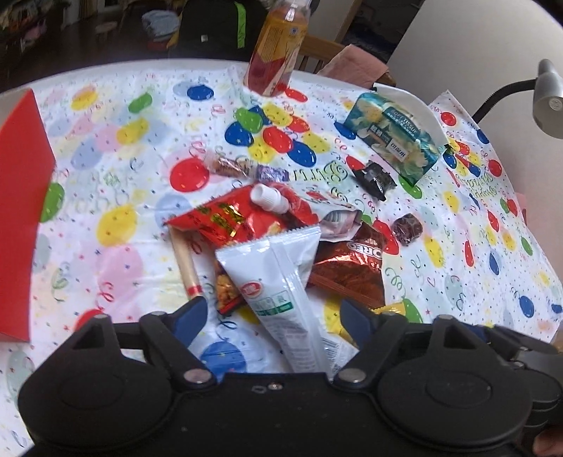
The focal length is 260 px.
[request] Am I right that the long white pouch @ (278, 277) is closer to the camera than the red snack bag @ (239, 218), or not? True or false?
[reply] true
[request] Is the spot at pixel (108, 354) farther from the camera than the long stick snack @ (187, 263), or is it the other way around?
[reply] the long stick snack @ (187, 263)
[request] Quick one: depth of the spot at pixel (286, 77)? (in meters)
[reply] 0.374 m
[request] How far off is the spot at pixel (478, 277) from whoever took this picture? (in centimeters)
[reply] 33.3 cm
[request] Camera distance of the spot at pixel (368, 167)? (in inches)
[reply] 13.1 in
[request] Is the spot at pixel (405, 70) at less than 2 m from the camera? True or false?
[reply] true
